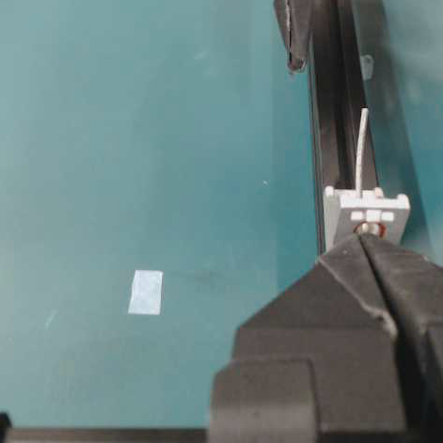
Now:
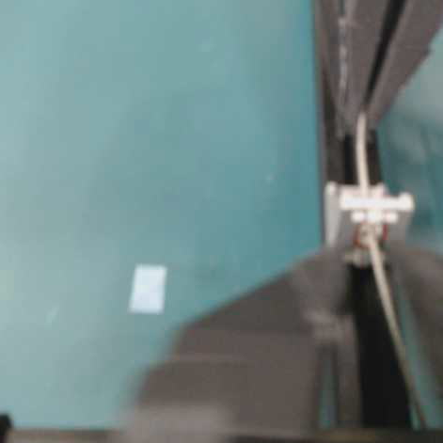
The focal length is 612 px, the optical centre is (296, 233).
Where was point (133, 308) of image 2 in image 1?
[131, 310]
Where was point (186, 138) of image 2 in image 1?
[180, 144]
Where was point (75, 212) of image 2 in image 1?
[71, 217]
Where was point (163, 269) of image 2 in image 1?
[159, 273]
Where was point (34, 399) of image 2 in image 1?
[32, 404]
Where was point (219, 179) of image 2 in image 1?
[214, 183]
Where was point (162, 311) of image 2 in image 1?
[160, 314]
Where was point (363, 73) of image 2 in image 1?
moved
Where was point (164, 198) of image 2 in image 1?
[159, 203]
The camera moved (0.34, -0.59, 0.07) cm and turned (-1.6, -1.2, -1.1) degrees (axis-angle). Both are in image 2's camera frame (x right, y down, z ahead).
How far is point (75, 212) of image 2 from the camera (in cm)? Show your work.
In image 1: (71, 217)
Lens distortion: small
Without the rotation = (71, 217) rotated by (1.6, 1.2, 1.1) degrees = (86, 196)
Parallax in y = 196 - 212 = -16 px
Pixels from centre = 196 - 233 = -37 px
Depth = (focal length * move down - pixels from centre * move ahead) / parallax = (612 * (-0.59) - (-37) * 0.07) / (-16) = (-361.08 - (-2.59)) / (-16) = -358.49 / (-16) = 22.4 cm
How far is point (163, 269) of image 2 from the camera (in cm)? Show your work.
In image 1: (159, 273)
Lens distortion: small
Without the rotation = (159, 273) rotated by (1.6, 1.2, 1.1) degrees = (172, 253)
Parallax in y = 253 - 269 = -16 px
Pixels from centre = 253 - 233 = 20 px
Depth = (focal length * move down - pixels from centre * move ahead) / parallax = (612 * (-0.59) - 20 * 0.07) / (-16) = (-361.08 - 1.4) / (-16) = -362.48 / (-16) = 22.7 cm
